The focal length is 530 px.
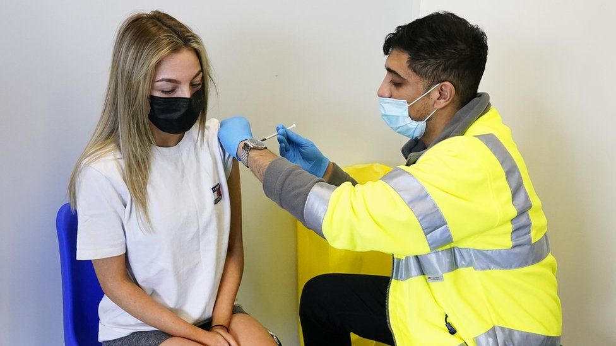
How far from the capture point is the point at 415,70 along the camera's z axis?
1.44 m

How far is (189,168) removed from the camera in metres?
1.42

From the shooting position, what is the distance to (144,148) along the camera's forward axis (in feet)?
4.35

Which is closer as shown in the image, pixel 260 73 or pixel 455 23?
pixel 455 23

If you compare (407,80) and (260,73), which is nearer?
(407,80)

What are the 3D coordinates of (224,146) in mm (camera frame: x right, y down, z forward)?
(-234, -74, 1485)

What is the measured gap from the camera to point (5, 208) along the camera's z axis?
1.46m

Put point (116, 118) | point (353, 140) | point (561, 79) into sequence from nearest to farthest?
point (116, 118)
point (561, 79)
point (353, 140)

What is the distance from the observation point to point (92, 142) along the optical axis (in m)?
1.33

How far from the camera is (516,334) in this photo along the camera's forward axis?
1.34 meters

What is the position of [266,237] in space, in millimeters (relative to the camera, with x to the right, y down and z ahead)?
(-158, 245, 2004)

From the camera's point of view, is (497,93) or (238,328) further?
(497,93)

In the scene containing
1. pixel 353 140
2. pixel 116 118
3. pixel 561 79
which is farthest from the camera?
pixel 353 140

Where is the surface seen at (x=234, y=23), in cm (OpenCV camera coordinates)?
(-24, -48, 172)

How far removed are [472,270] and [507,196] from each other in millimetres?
214

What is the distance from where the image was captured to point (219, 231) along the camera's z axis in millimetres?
1466

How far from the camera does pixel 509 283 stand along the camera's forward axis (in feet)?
4.41

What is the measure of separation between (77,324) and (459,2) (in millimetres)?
1796

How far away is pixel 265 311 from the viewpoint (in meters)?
2.07

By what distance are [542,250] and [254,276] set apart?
104 centimetres

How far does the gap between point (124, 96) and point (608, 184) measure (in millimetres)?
1521

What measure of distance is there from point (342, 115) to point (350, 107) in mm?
49

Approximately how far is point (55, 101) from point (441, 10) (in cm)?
152
